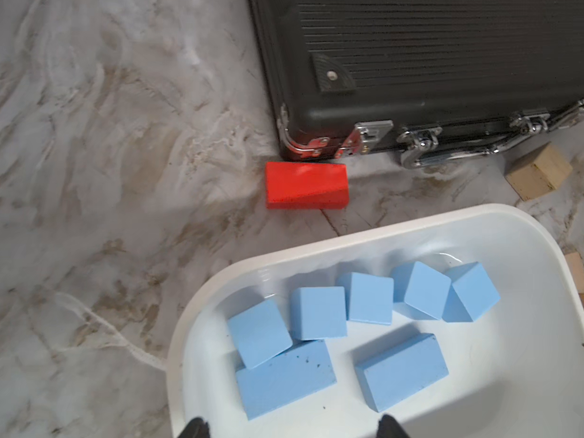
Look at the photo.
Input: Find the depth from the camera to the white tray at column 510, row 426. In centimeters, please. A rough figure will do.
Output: 23 centimeters
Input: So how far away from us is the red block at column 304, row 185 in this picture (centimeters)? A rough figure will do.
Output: 23 centimeters
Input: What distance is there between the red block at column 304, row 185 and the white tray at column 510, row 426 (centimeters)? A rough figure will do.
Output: 22 centimeters
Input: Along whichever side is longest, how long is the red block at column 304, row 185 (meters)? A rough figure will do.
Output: 0.06 meters
